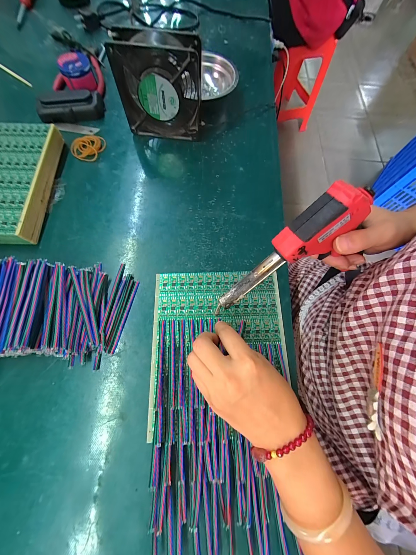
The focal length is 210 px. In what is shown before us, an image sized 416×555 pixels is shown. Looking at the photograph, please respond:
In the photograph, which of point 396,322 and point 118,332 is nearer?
point 396,322

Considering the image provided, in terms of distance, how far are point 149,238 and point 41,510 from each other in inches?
12.44

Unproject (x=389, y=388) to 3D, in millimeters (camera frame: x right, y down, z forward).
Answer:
(146, 89, 170)

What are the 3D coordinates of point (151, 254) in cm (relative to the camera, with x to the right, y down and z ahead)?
(-8.1, -3.3, 30.3)

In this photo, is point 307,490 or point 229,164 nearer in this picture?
point 307,490

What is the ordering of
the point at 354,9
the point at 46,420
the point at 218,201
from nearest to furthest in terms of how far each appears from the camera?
the point at 46,420
the point at 218,201
the point at 354,9

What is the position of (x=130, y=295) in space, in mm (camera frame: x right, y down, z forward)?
(-104, 24, 282)

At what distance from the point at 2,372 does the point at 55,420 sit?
86mm

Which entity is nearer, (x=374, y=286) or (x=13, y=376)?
(x=374, y=286)

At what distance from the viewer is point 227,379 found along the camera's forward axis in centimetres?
18.2

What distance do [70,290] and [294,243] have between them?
26.0 cm

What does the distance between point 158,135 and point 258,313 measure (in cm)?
34.7

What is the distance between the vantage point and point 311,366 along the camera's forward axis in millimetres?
309

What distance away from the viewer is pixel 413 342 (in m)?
0.16

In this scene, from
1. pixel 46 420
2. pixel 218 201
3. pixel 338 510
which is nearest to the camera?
pixel 338 510

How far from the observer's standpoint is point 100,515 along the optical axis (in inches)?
8.28

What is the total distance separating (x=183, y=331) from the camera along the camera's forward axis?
26.8 centimetres

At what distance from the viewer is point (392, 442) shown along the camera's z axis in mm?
160

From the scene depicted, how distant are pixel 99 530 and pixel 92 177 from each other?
1.437 ft

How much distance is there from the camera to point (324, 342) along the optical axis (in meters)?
0.32

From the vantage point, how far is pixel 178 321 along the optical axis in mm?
273

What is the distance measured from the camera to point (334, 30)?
3.343 ft

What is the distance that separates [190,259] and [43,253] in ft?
0.67
